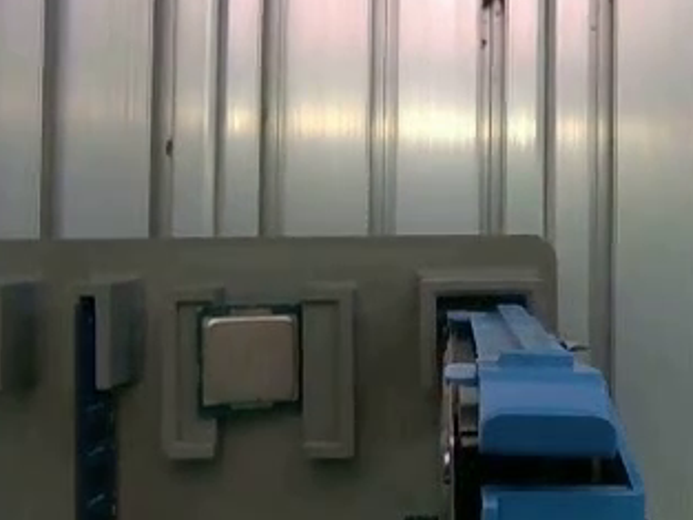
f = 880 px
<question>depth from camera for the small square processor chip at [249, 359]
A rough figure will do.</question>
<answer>12 inches</answer>
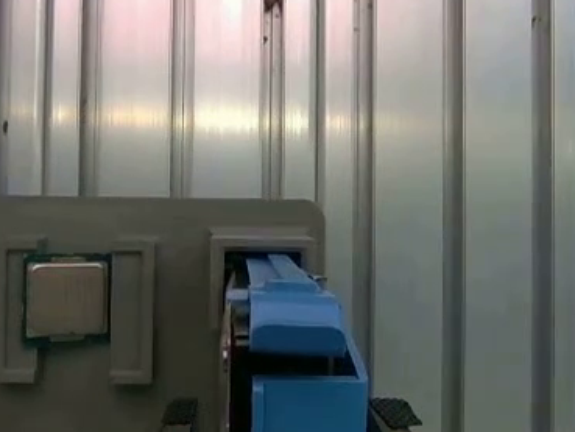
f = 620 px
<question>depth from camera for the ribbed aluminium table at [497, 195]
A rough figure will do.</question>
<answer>11 inches</answer>
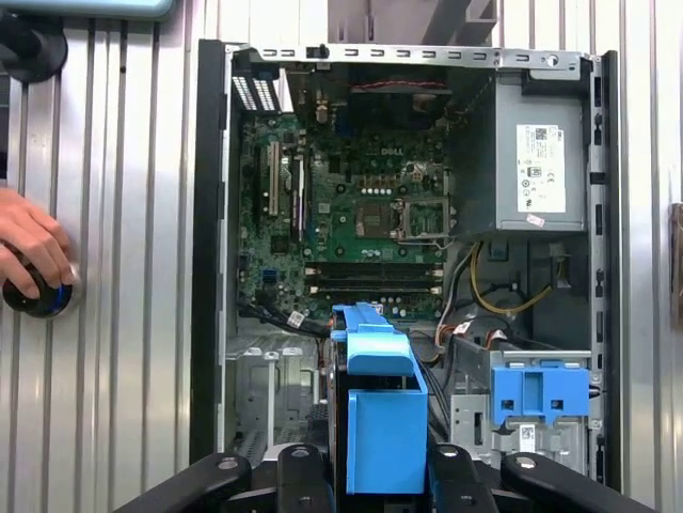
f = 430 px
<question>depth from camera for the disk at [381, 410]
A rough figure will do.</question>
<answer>4 inches</answer>
